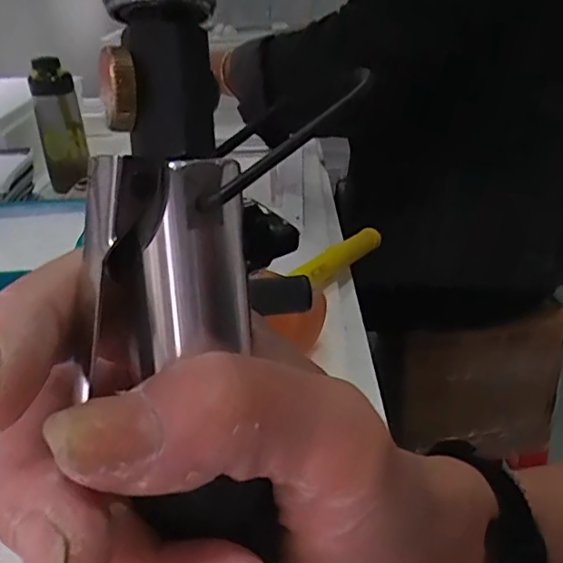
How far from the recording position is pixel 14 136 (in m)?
1.007

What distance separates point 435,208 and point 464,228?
3.75 inches

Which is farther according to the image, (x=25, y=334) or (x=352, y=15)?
(x=352, y=15)

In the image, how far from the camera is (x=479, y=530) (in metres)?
0.193

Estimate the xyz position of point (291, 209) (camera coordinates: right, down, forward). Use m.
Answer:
(0.015, -0.110, 0.874)

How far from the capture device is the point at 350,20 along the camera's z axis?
683mm

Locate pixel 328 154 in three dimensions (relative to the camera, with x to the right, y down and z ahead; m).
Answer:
(0.101, -0.275, 1.245)

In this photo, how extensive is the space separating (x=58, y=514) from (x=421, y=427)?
1009 mm

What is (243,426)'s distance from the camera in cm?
10.7

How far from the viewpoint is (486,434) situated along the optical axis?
1.039 metres

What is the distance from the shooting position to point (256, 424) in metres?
0.109

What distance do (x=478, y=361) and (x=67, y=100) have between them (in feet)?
2.755

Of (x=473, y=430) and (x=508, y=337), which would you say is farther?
(x=473, y=430)

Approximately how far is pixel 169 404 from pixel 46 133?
3.334ft

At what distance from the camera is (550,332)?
0.948m

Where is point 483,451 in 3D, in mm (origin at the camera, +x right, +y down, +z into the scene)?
(374, 315, 1062)

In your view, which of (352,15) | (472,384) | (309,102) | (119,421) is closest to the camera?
(119,421)

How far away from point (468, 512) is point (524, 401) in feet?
2.957

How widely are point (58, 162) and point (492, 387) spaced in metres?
0.855

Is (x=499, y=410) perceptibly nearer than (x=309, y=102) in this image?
No

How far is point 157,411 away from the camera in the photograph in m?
0.106

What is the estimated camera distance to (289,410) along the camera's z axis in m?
0.117

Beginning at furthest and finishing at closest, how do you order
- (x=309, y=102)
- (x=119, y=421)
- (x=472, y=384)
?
(x=472, y=384) > (x=309, y=102) > (x=119, y=421)
